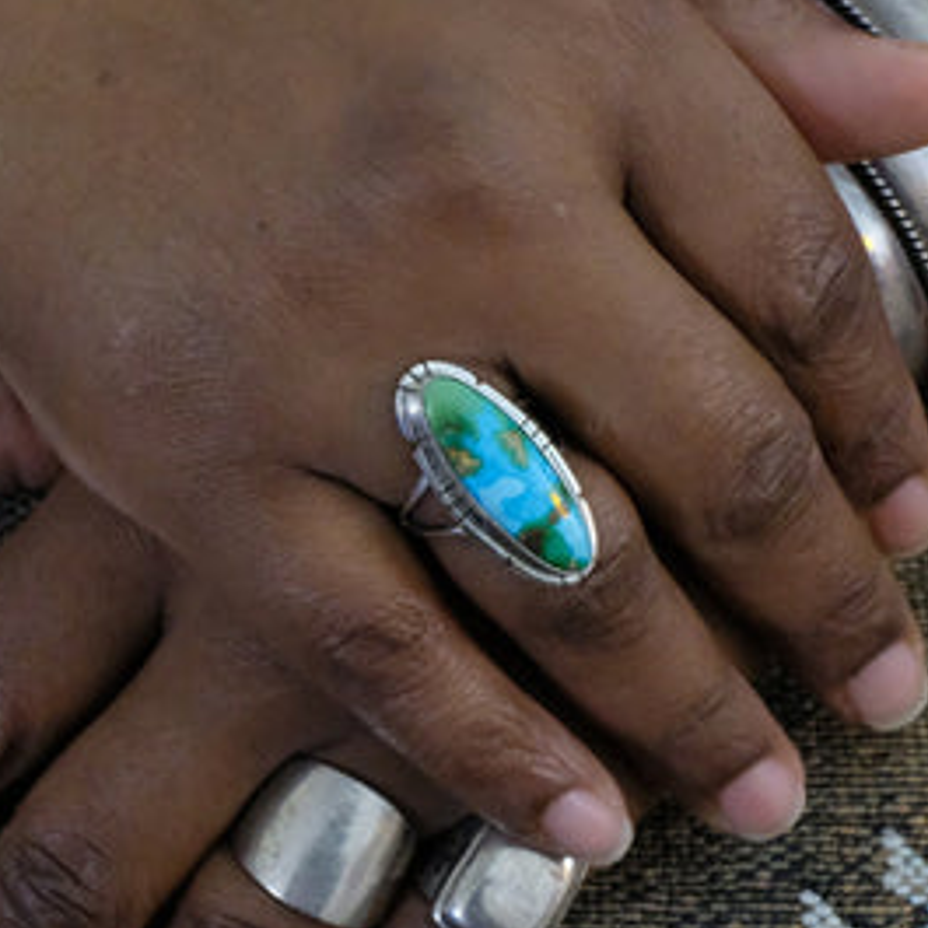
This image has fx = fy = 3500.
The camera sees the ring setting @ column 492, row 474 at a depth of 50 cm.
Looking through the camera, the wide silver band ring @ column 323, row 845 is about 54 cm away.
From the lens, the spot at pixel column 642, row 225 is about 53 cm away.
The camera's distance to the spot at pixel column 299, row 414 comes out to 51 cm.
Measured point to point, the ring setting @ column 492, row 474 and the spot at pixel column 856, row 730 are 9 cm apart.
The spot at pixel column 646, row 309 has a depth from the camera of 51 cm.
